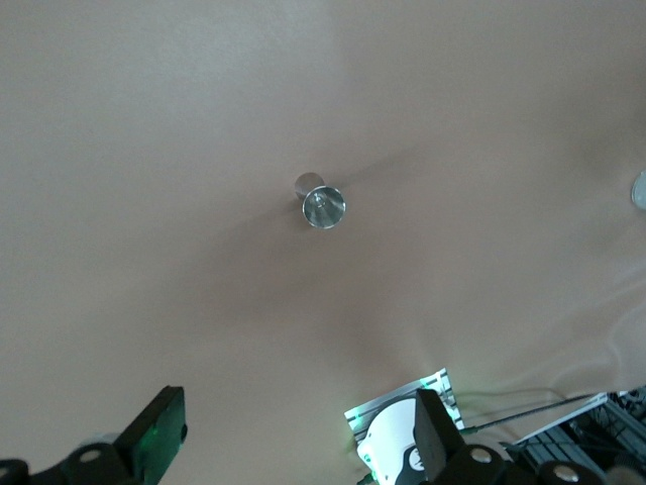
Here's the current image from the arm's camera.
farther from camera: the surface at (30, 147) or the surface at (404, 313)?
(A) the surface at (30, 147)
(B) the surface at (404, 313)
B
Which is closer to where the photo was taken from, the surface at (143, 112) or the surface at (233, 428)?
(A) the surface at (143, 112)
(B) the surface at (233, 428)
A
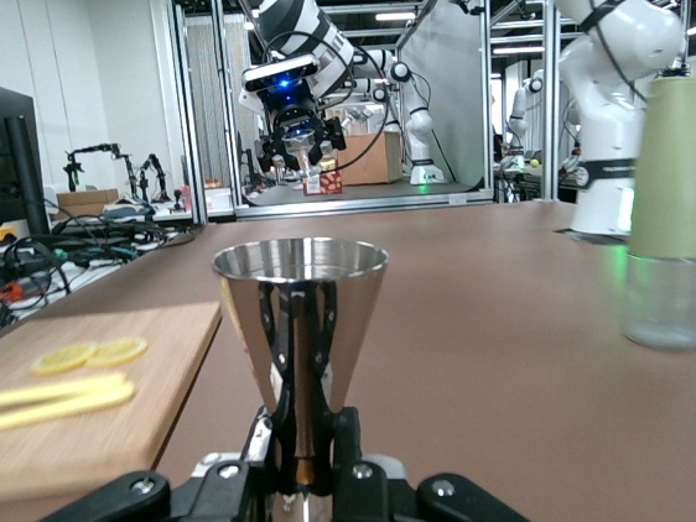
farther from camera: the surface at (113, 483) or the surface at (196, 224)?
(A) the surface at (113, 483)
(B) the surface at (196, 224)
B
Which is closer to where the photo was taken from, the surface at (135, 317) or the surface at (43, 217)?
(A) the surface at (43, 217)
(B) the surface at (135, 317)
B
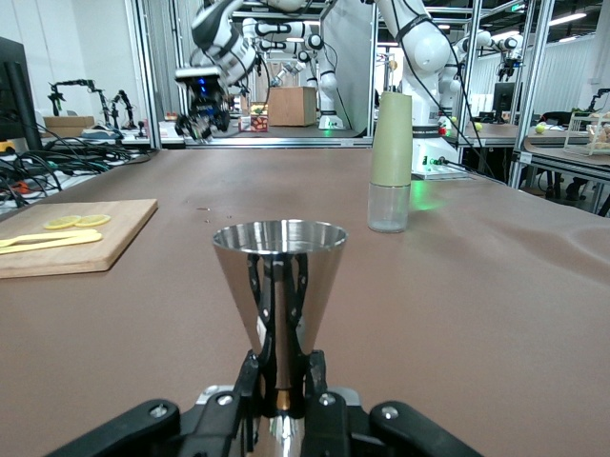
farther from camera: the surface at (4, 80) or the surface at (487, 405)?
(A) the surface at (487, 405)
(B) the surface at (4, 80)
B
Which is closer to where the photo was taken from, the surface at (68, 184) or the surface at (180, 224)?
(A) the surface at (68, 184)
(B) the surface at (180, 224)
B
